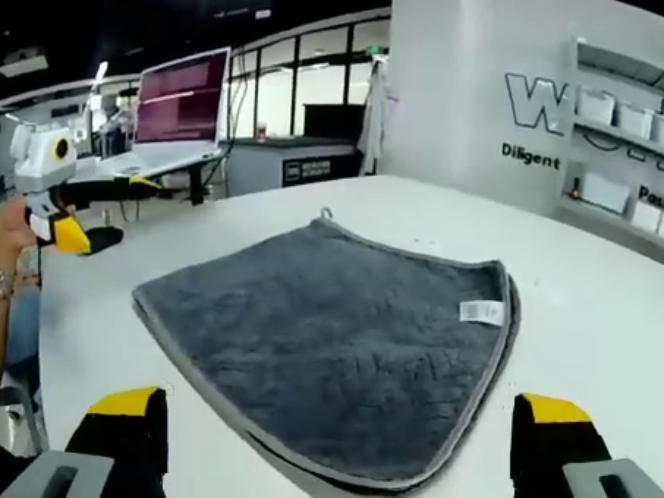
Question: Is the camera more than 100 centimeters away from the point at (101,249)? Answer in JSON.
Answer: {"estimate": false}

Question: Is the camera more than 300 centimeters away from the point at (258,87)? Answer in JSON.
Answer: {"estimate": true}

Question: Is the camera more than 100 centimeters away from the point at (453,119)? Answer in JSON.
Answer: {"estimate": true}

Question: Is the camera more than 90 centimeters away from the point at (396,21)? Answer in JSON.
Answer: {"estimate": true}

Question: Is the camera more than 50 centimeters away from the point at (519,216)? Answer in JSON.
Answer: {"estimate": true}

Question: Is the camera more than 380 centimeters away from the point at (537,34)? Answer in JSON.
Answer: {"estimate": false}

